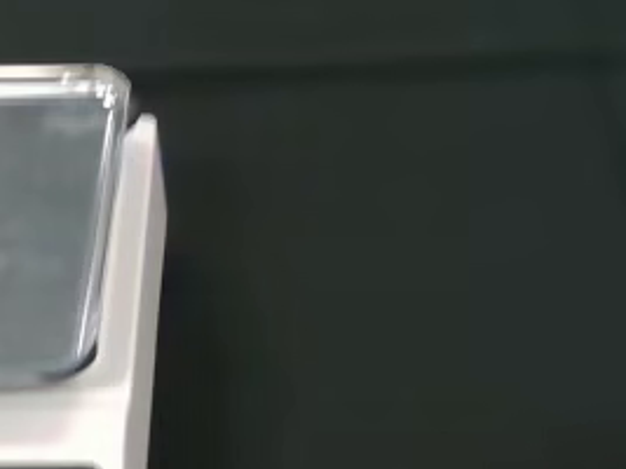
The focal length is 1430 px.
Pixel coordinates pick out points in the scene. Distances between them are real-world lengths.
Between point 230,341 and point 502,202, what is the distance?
0.134m

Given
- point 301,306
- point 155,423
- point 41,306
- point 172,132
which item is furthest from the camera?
point 172,132

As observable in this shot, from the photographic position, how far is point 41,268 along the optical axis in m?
0.453

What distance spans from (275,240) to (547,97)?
152 mm

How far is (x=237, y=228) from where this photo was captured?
0.578 m

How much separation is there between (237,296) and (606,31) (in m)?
0.244

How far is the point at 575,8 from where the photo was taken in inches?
27.71

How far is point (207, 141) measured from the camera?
62.1 cm

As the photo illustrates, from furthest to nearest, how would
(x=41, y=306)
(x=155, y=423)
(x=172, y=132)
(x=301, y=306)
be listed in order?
(x=172, y=132), (x=301, y=306), (x=155, y=423), (x=41, y=306)

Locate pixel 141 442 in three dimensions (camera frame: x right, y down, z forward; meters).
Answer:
(-0.055, 0.067, 0.458)

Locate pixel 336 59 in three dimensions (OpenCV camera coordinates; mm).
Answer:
(10, -80, 670)

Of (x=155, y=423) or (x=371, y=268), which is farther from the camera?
(x=371, y=268)

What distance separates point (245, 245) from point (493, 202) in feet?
0.337

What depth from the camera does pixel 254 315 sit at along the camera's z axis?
1.767 feet

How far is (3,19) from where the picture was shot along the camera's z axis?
0.695 m

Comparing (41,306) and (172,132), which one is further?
(172,132)

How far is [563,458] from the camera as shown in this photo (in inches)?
19.23

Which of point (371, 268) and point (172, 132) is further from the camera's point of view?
point (172, 132)

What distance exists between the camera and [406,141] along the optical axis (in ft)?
2.041

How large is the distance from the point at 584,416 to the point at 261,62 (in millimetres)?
248

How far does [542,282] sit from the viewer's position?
1.821ft

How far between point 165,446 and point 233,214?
12.8 cm

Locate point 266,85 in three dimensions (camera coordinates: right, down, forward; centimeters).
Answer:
(-2.1, -6.7, 65.3)
